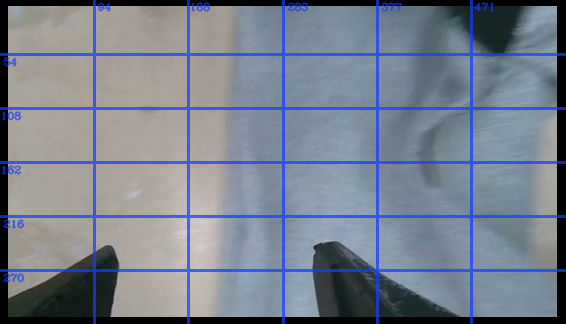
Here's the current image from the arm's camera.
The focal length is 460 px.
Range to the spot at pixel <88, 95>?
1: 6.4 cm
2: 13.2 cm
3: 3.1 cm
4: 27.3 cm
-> 4
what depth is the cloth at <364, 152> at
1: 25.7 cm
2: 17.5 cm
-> 1
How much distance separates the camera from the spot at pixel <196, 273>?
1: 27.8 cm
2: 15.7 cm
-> 1
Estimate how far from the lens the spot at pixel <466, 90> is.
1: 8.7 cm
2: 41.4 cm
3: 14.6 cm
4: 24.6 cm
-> 4
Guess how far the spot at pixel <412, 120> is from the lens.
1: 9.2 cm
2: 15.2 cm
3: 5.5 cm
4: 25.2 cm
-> 4
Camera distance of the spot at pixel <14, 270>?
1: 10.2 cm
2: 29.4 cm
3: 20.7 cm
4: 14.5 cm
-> 2
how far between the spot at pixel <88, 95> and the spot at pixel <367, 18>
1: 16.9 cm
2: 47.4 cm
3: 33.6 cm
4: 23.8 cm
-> 1
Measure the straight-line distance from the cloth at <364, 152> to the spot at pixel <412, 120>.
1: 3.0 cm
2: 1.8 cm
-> 1
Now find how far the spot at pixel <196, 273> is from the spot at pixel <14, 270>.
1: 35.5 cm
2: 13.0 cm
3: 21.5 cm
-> 2
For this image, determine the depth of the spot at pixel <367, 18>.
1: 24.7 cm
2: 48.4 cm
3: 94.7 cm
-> 1
